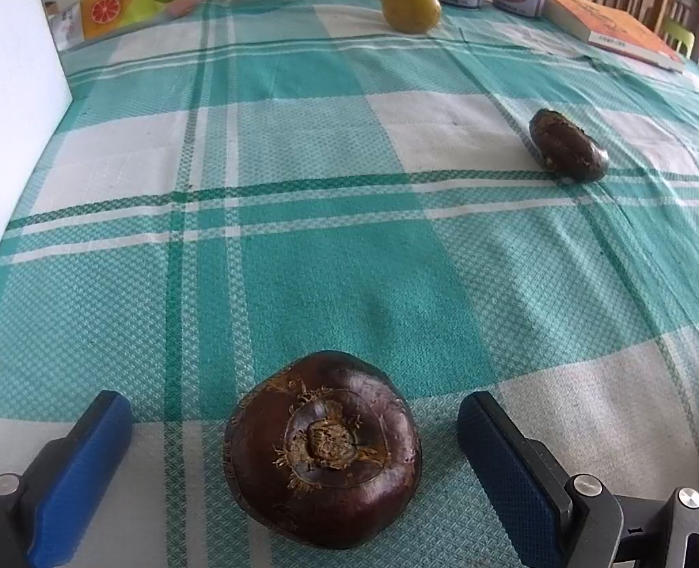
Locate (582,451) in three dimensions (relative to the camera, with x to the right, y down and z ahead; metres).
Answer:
(0.074, 0.051, 0.109)

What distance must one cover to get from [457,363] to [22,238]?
18.3 centimetres

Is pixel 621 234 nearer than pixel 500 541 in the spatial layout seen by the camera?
No

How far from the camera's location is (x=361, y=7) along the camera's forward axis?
0.34 metres

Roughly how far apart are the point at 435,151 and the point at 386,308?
9.6cm

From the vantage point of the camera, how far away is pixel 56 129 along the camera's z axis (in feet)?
0.64

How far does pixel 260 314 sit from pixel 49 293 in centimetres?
8.3

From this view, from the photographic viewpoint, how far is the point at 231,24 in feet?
0.97

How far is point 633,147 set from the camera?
0.735ft

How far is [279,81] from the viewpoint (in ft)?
0.75

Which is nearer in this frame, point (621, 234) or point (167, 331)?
point (167, 331)

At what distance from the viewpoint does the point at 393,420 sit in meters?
0.09

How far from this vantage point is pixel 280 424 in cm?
8.4

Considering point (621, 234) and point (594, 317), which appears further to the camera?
point (621, 234)

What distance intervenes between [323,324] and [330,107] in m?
0.13

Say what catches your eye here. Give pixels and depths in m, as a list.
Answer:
- fruit-print packet (132, 1): 0.281 m

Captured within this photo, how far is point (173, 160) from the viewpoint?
17.8 centimetres

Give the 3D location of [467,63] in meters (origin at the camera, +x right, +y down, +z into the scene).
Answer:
(0.090, -0.157, 0.265)
